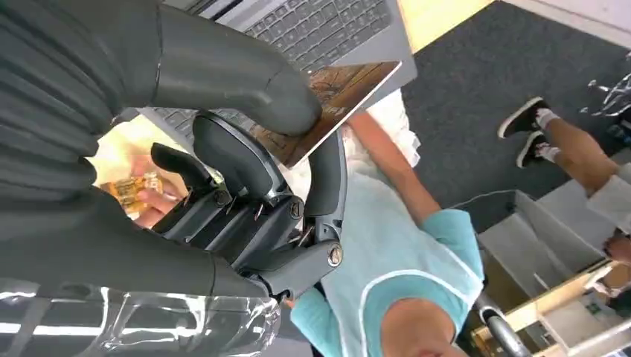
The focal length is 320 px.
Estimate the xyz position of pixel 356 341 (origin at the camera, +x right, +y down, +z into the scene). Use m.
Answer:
(0.082, 0.331, 0.658)

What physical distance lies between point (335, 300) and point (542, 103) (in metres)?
1.79

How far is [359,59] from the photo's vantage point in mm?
467

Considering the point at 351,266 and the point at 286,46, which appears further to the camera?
the point at 351,266

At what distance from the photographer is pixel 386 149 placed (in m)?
0.79

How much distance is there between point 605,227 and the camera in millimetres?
2294

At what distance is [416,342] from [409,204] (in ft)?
0.98

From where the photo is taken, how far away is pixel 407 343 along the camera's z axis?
22.23 inches

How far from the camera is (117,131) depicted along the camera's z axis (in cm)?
44.7

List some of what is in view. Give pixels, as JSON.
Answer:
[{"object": "card", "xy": [338, 93]}]

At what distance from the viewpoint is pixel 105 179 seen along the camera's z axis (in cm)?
49.2

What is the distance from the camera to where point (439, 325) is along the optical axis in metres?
0.59

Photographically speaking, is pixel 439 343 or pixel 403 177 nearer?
pixel 439 343

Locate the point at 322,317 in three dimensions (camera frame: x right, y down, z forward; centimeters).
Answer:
(1.4, 29.6, 69.6)

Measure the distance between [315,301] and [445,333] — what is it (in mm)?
267

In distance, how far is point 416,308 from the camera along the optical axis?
0.61 metres
